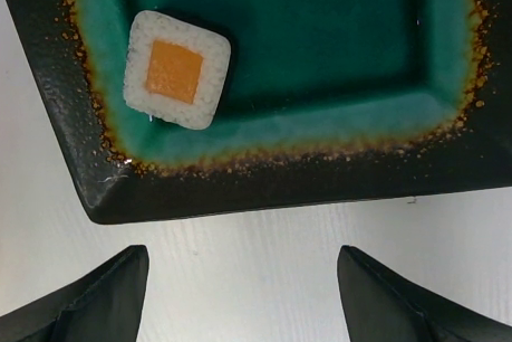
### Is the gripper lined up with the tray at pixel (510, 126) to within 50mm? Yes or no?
No

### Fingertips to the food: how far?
approx 77mm

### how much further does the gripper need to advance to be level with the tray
48mm or so.

